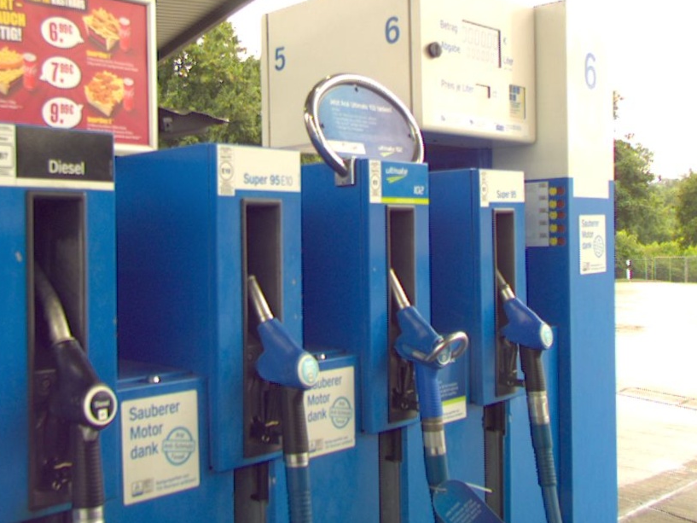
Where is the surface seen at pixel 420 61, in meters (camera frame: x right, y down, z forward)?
(0.16, -0.45, 2.04)

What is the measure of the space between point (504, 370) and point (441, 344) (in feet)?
7.57

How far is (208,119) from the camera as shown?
153cm

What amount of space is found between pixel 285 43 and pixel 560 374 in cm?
896

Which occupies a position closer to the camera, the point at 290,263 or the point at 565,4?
the point at 290,263

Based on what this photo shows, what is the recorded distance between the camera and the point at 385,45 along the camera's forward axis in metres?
2.08

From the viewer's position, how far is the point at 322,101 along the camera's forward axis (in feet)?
5.54

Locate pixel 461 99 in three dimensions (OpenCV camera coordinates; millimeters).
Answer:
(237, -335, 1863)

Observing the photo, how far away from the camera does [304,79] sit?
2048 mm

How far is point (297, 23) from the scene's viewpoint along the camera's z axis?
2.23 meters

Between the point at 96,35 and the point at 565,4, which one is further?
the point at 565,4

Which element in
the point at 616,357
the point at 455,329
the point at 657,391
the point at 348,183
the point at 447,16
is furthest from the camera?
the point at 455,329

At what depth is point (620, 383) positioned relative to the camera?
992cm

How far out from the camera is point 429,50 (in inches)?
78.4

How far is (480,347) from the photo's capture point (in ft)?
41.8

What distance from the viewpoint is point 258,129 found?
156cm

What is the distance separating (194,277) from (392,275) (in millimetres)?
572

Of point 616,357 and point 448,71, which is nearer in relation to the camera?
point 448,71

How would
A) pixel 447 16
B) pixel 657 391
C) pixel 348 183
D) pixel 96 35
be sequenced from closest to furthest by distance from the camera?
1. pixel 96 35
2. pixel 348 183
3. pixel 447 16
4. pixel 657 391

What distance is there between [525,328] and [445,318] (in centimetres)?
230

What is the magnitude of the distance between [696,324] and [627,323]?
133 cm

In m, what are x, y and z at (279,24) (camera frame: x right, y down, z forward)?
(-0.19, -0.60, 2.23)

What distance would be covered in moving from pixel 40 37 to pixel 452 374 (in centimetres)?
925
